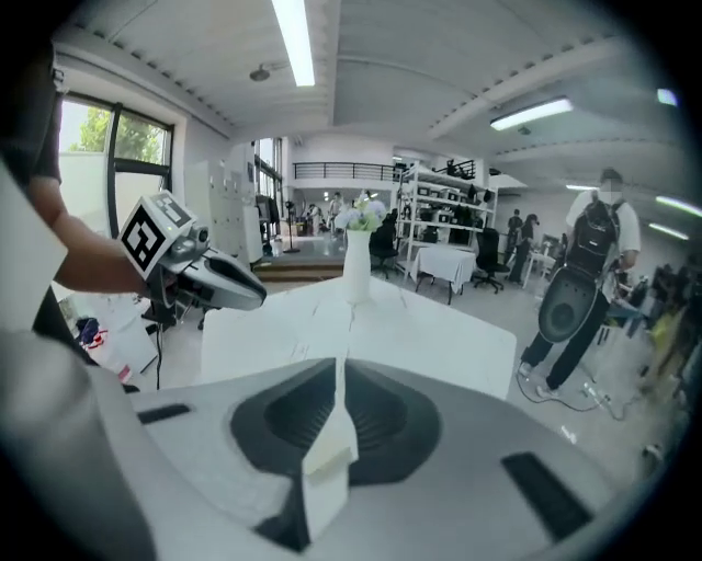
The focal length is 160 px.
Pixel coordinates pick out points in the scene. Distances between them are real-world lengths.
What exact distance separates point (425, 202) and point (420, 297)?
2892 millimetres

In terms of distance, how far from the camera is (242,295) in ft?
0.61

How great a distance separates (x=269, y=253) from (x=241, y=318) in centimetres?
345.7

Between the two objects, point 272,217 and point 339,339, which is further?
point 272,217

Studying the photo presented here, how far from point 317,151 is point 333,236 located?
2802 millimetres

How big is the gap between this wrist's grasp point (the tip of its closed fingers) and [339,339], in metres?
0.30

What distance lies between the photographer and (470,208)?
2.61 meters

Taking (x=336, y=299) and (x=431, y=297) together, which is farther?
(x=431, y=297)

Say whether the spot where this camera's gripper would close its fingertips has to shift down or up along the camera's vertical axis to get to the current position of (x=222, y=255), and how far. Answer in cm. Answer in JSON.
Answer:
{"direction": "up", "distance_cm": 8.9}

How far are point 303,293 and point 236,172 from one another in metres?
2.68

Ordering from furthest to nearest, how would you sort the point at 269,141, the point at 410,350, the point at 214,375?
the point at 269,141
the point at 410,350
the point at 214,375

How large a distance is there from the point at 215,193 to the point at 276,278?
1579 mm

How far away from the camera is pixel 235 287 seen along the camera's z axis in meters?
0.18

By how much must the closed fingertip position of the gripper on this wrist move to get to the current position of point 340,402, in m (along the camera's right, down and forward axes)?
(0.003, 0.154, 0.130)

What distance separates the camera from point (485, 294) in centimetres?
228.3

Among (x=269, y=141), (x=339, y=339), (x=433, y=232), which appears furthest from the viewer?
(x=269, y=141)

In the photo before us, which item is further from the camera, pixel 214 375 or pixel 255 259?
pixel 255 259

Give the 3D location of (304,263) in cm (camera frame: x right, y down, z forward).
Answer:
(-72.1, -28.6, 299.8)

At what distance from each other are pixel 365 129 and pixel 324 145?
183.2 cm

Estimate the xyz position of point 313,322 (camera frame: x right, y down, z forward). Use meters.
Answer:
(-0.086, 0.125, 0.456)

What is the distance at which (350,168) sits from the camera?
3.98 metres

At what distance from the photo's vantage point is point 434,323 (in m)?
0.44

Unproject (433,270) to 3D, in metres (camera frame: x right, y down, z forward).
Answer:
(1.228, -0.120, 2.066)

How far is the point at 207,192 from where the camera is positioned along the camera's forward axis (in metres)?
1.53

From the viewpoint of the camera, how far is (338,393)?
0.833 ft

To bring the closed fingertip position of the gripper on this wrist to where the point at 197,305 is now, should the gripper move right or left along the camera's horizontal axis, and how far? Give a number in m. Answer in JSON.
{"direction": "left", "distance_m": 0.191}

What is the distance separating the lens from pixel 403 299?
57.9 centimetres
